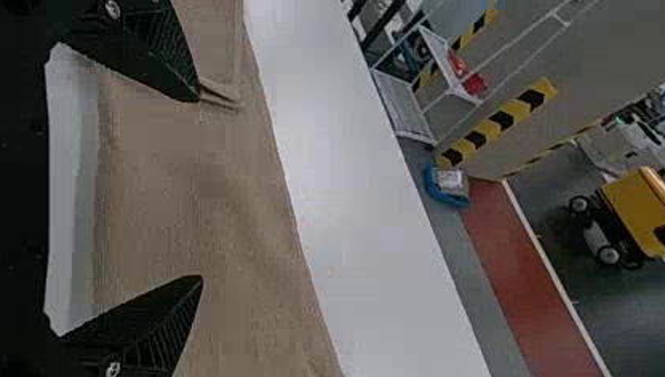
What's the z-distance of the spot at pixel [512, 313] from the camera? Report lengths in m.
The camera is 1.983 m from the spot at pixel [512, 313].
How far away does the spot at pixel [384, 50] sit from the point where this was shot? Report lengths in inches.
The depth is 109.1 in.
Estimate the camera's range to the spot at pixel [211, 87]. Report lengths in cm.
Its depth is about 34.8 cm.
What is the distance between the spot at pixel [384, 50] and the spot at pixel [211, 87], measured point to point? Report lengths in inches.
I get 105.5 in.
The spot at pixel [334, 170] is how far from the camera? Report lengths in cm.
Depth: 42.3 cm.
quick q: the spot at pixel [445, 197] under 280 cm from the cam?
yes
